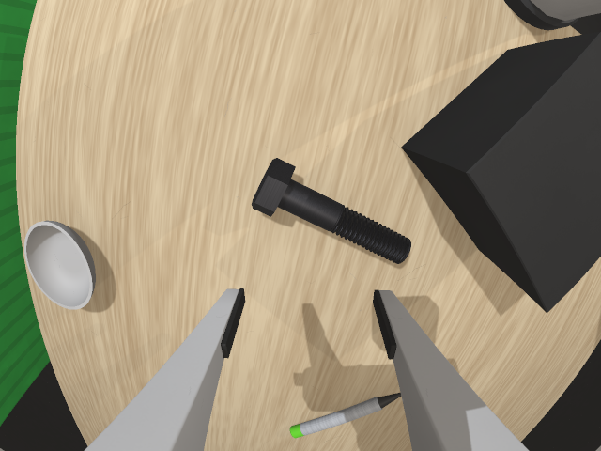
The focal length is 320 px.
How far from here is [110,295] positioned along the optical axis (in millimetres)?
245

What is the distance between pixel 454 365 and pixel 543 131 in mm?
248

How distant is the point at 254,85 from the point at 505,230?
0.167 meters

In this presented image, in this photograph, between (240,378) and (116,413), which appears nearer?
(240,378)

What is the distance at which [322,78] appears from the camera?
0.614 ft

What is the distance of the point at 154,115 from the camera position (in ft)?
0.640

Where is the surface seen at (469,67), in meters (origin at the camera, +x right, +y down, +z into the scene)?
(0.116, -0.110, 0.180)

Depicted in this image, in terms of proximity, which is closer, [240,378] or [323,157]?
[323,157]

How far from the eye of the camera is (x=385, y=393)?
11.05 inches

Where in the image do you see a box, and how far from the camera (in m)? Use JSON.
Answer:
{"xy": [540, 162], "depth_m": 0.110}

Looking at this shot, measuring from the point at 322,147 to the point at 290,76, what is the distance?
51 millimetres

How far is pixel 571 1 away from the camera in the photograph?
11.1 cm

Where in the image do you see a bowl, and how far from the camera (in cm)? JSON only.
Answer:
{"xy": [60, 264], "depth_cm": 23.2}

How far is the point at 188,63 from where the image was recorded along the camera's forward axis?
7.22 inches

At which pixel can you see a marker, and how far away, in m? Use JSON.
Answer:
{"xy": [343, 415], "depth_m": 0.277}

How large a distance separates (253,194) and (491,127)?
0.499 feet

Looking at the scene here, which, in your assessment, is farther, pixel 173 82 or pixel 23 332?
pixel 23 332

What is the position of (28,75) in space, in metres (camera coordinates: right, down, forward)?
(-0.232, -0.126, 0.178)

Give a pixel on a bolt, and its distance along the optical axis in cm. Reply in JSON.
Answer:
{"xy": [326, 213], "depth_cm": 19.2}

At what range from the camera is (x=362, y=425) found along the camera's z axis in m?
0.300

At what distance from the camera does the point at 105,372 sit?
28.2cm
